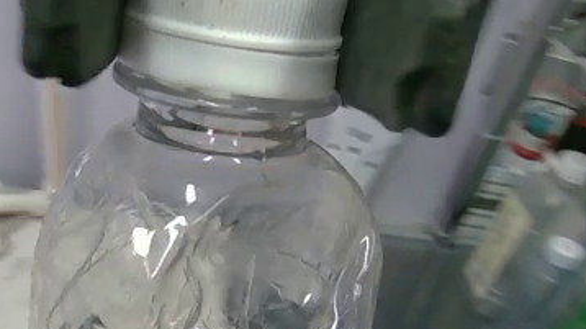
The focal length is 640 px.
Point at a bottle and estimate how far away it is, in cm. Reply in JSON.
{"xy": [208, 256], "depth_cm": 8.6}
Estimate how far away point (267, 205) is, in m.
0.09
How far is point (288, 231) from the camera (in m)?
0.09
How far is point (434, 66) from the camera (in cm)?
6.4
